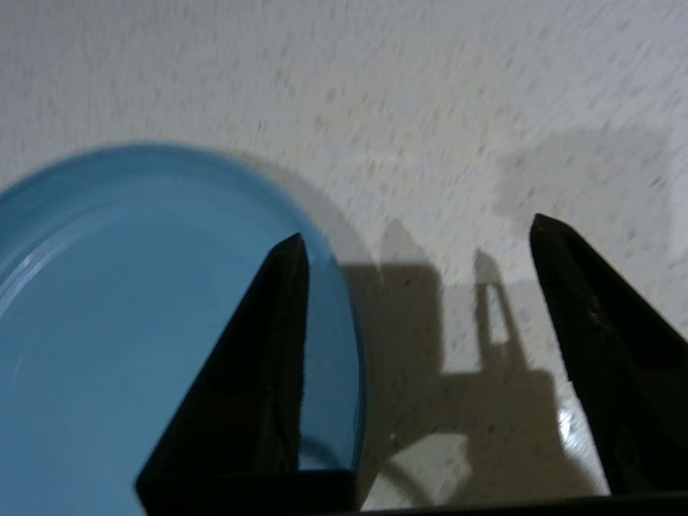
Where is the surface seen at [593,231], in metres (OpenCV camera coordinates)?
(0.096, -0.010, 0.171)

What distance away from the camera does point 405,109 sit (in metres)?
0.204

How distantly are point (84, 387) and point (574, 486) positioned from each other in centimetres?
19.8

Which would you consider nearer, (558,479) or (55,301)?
(558,479)

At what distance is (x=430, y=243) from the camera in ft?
0.611

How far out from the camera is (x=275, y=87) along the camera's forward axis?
228mm

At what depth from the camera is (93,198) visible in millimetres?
226

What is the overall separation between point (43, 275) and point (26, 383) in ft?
0.157

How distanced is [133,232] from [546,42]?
0.657ft

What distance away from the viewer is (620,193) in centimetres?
17.1

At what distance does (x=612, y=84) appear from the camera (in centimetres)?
18.2

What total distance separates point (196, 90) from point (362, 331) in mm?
149

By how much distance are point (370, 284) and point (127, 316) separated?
0.107m

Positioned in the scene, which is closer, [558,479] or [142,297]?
[558,479]

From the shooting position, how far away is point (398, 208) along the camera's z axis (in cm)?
19.4

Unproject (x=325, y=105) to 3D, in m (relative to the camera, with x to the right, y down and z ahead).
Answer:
(-0.008, -0.070, 0.217)

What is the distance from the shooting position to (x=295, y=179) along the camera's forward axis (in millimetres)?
211

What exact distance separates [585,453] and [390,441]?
0.227 feet

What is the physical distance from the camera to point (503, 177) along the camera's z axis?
0.184 m

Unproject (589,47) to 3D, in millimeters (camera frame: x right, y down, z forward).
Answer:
(104, -89, 188)
